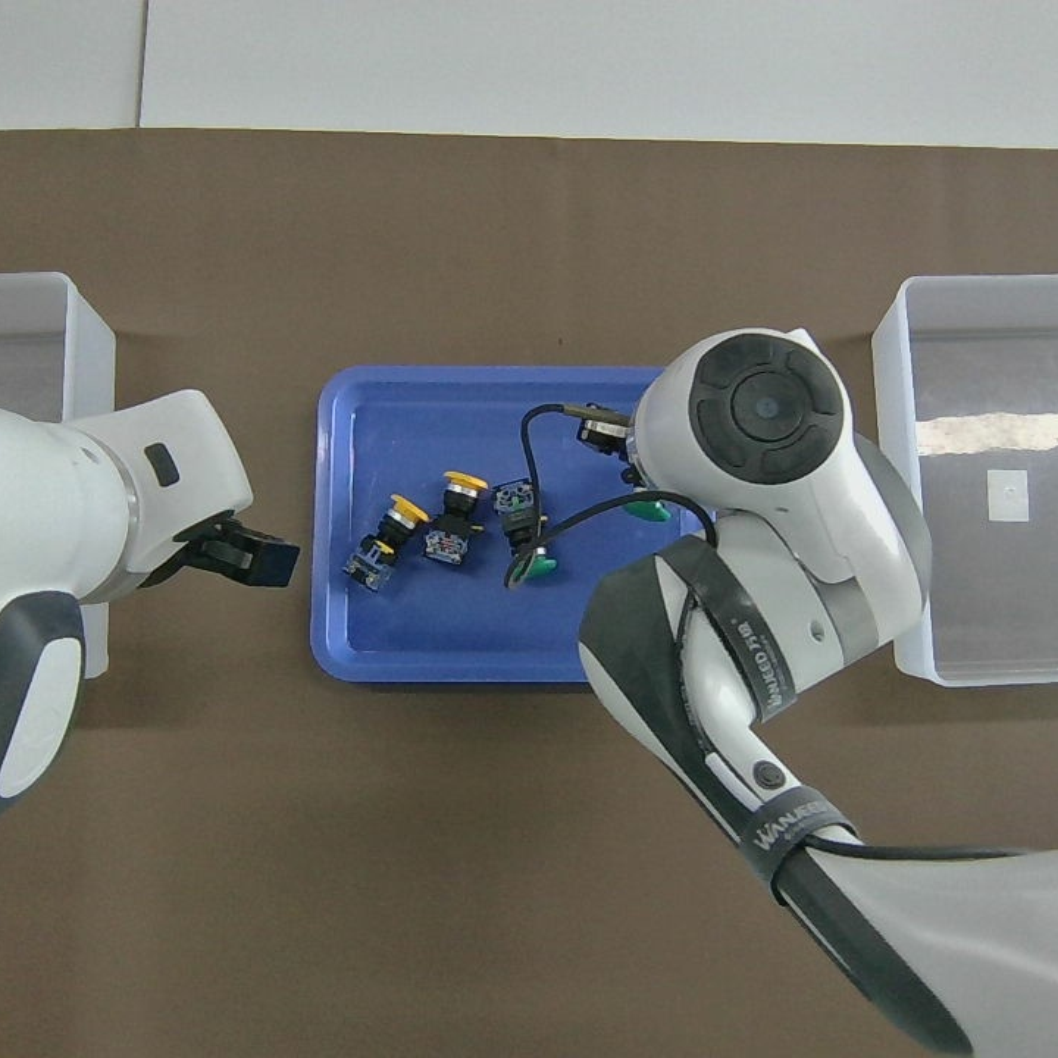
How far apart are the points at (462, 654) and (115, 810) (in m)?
0.314
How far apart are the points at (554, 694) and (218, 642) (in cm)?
29.1
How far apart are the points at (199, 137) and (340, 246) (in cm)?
16.6
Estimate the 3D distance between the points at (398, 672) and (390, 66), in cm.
56.0
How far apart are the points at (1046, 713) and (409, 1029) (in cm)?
59.7
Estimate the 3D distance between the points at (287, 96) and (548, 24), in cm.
25.4
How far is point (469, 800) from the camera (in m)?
0.851
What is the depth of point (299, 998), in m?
0.821
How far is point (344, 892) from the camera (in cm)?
83.4
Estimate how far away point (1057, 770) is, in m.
0.852
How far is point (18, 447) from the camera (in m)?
0.395
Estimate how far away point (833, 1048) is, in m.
0.823
